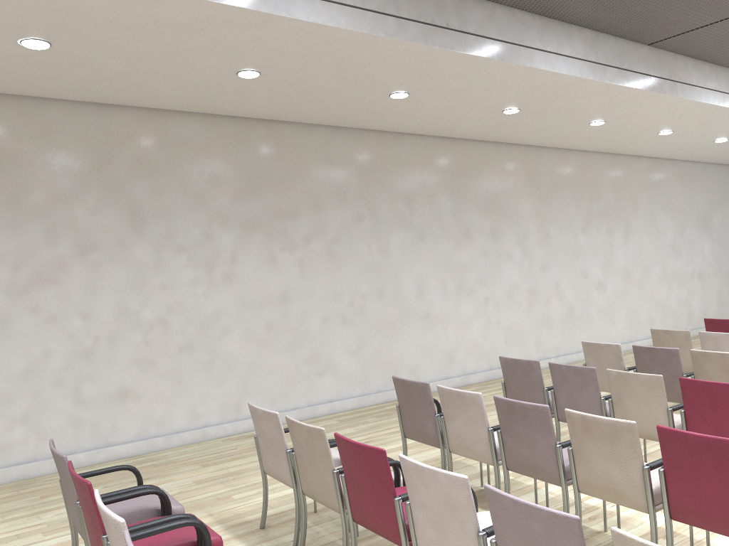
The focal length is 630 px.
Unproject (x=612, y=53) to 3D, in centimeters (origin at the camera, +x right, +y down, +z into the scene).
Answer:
(255, -226, 648)

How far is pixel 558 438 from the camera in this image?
532cm

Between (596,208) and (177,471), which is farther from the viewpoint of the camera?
(596,208)

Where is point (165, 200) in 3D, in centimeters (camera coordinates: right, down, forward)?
(-207, -76, 657)

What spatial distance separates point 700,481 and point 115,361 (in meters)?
5.19

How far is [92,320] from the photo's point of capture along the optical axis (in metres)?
6.14

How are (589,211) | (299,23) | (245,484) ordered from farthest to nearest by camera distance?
1. (589,211)
2. (245,484)
3. (299,23)

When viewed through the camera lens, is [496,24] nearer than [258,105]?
Yes

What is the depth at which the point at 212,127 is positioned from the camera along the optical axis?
22.6 ft

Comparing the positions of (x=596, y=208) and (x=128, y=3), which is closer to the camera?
(x=128, y=3)

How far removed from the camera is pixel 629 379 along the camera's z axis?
15.2 ft

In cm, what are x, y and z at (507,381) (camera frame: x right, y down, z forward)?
(129, 97, 569)

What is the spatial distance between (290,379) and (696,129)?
6.91 meters

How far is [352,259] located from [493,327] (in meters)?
2.68

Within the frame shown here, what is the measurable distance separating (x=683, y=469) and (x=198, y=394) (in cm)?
493

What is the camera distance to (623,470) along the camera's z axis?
11.2ft

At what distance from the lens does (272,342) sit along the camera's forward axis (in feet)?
23.8

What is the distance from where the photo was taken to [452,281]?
888 cm

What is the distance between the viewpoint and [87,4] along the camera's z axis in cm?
395

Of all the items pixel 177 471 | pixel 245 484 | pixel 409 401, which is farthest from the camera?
pixel 177 471

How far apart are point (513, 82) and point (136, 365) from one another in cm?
471

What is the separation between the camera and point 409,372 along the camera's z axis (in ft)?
27.6

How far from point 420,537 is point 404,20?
148 inches
